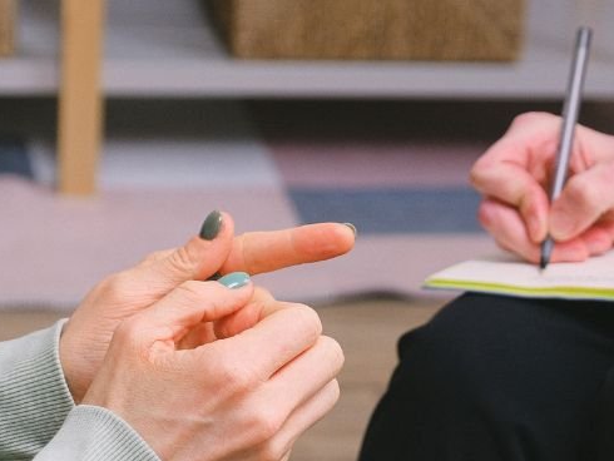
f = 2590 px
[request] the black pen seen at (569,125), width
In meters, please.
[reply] around 0.007 m
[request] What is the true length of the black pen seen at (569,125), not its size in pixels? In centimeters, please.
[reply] around 14.2 cm
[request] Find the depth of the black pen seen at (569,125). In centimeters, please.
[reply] around 150.7 cm
